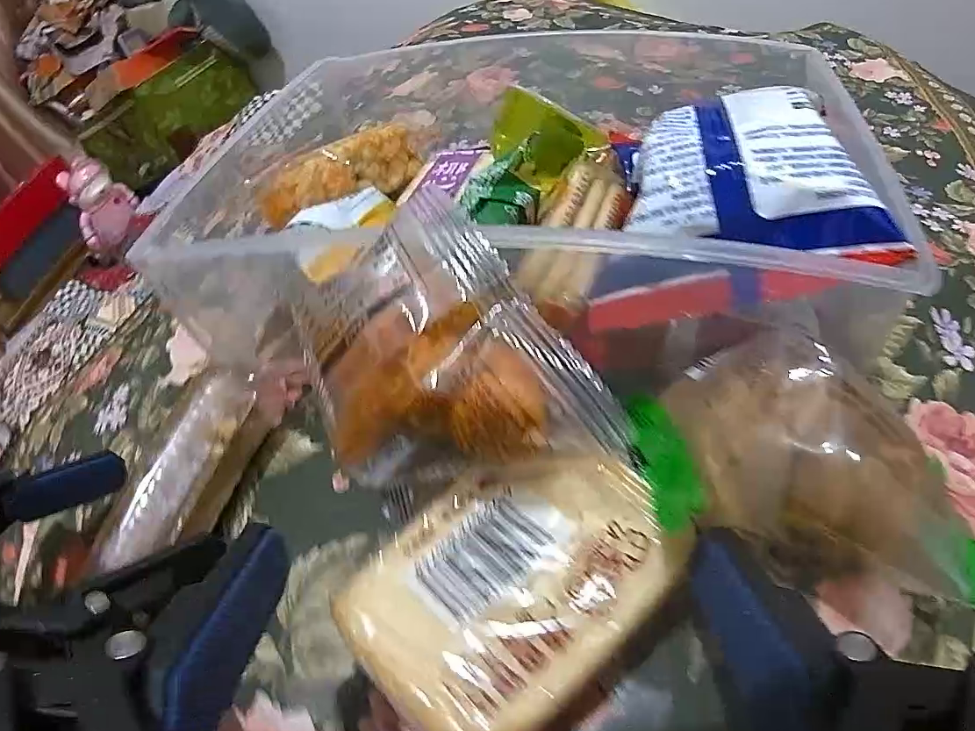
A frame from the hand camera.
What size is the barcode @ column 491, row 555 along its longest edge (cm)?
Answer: 3.2
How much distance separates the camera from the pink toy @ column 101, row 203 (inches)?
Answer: 31.3
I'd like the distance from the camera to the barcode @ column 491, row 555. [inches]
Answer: 4.5
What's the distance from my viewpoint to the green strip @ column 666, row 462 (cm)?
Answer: 11.1
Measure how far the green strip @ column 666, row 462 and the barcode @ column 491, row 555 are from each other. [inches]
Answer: 1.7
